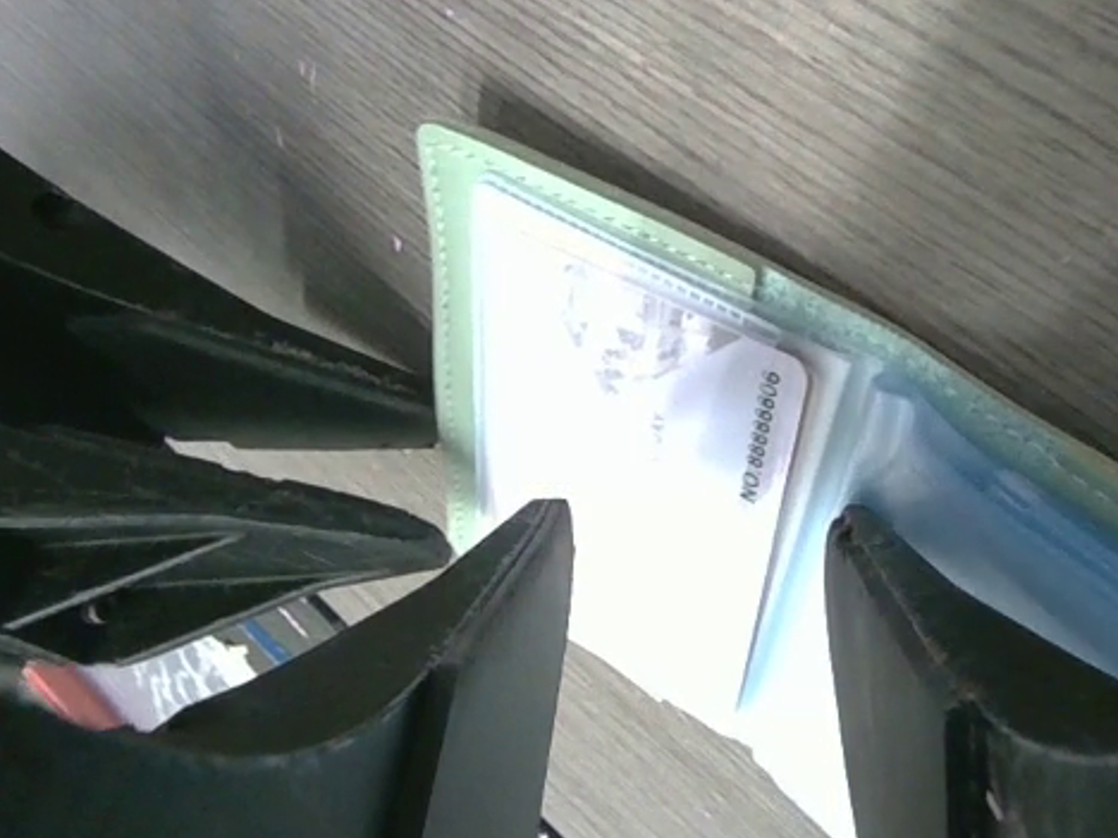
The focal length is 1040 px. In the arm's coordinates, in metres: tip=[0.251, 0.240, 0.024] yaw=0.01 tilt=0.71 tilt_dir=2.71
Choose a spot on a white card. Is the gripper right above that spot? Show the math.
White card: at (646, 392)
Where the gripper would land: (728, 495)
Gap right in the picture ≈ -0.015 m
Gap up in the picture ≈ 0.012 m
Picture right, in the arm's axes = (cos(yaw), sin(yaw)) = (cos(0.01), sin(0.01)) = (1.000, 0.010)
Picture up, in the arm's axes = (-sin(yaw), cos(yaw)) = (-0.010, 1.000)
Move = gap right × picture right + gap up × picture up = -0.015 × (1.000, 0.010) + 0.012 × (-0.010, 1.000) = (-0.015, 0.012) m
New position = tip + move = (0.251, 0.240) + (-0.015, 0.012) = (0.236, 0.252) m
Distance to move = √((-0.015)² + 0.012²) = 0.019 m
Lined up (within 0.02 m)? 0.019 < 0.02, so yes
